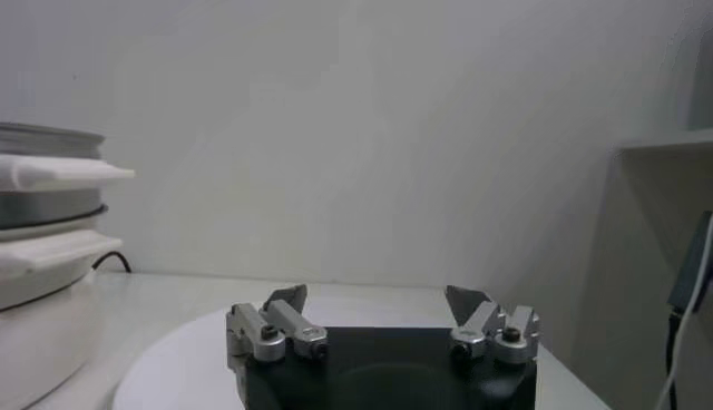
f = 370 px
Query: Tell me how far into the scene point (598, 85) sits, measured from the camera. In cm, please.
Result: 62.6 cm
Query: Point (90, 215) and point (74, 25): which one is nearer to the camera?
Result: Point (90, 215)
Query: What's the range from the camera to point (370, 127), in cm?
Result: 61.8 cm
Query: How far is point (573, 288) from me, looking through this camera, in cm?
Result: 67.2 cm
